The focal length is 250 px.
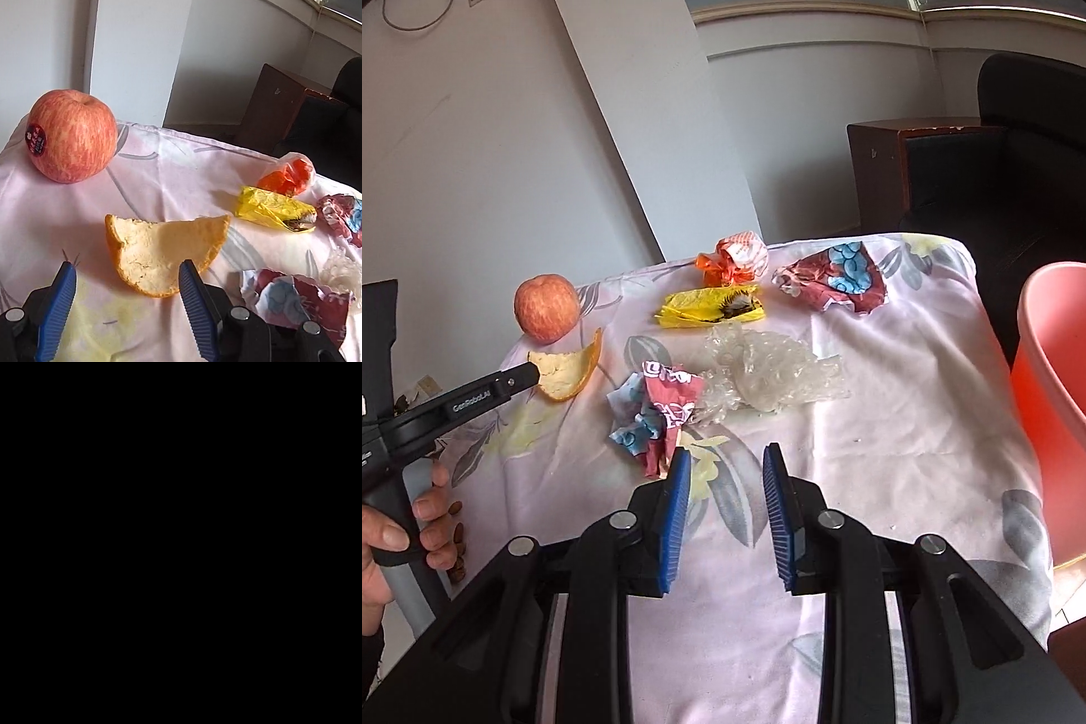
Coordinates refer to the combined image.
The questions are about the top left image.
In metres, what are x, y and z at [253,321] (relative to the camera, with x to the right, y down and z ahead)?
(0.027, 0.046, 0.074)

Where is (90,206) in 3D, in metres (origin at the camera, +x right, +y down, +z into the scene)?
(-0.073, 0.021, 0.195)

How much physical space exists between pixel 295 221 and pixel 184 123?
3.587 ft

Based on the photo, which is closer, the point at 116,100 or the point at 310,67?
the point at 116,100

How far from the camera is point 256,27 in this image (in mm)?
1043

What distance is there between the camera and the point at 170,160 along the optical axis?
27.0cm

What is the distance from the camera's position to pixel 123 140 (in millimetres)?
262

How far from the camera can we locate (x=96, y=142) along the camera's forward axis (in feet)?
0.620

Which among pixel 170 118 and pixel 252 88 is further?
pixel 252 88

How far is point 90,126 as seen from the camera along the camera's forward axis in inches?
7.16

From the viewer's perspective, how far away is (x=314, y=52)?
4.113ft

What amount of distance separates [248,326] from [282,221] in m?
0.187

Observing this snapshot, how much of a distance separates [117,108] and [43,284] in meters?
0.699

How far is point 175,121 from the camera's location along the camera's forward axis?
123.7 cm

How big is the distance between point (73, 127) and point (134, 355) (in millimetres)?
162

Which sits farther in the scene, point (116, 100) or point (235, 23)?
point (235, 23)

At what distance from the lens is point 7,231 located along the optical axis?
0.150 metres
